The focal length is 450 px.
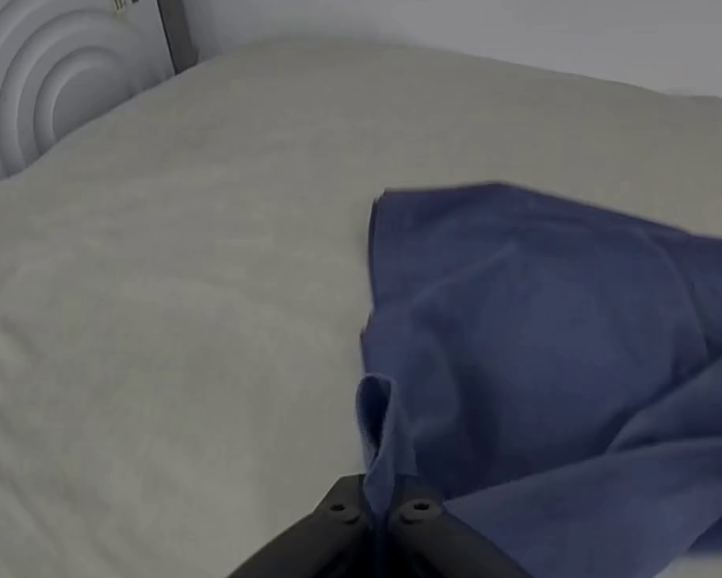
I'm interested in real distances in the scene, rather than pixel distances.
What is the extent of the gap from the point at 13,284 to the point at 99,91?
23.45 inches

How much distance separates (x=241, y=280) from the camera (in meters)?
0.317

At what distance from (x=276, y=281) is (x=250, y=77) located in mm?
500

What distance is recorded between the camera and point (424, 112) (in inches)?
20.26

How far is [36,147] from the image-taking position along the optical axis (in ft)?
2.128

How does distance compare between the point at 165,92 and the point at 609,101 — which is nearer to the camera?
the point at 609,101

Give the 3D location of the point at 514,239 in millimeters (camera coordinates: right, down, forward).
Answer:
(111, -35, 310)

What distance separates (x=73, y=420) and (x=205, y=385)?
9.5cm

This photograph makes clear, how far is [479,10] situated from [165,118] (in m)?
0.584

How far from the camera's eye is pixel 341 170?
41.8 cm

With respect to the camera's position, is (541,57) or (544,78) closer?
(544,78)

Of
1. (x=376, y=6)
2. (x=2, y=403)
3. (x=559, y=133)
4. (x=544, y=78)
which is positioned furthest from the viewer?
(x=376, y=6)

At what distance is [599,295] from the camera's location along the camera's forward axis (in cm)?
26.4

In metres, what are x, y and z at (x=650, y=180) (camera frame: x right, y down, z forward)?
(0.294, -0.111, 0.387)

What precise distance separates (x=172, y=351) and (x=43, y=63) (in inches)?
27.82

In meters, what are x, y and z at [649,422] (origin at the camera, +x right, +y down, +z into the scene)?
(0.151, 0.071, 0.197)

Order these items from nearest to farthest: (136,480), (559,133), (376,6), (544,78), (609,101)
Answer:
(136,480)
(559,133)
(609,101)
(544,78)
(376,6)

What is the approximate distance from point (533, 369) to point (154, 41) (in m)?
1.010

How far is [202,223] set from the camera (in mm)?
372

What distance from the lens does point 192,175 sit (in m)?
0.433

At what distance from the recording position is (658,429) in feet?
0.636

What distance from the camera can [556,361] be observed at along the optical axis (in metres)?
0.238

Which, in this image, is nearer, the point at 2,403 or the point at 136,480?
the point at 136,480
